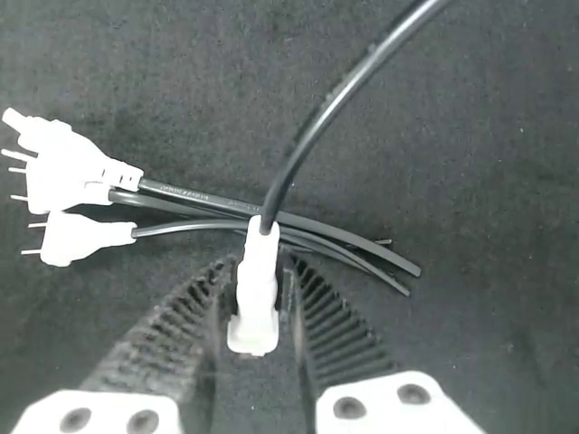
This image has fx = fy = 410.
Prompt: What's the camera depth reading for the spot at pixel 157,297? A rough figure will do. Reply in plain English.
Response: I'd say 7 inches.

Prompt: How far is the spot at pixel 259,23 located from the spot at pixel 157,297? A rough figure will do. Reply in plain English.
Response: Looks like 5 inches.

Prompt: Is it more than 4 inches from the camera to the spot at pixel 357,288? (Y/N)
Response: Y

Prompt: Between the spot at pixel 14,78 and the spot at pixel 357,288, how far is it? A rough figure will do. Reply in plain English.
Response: Roughly 8 inches in a straight line.

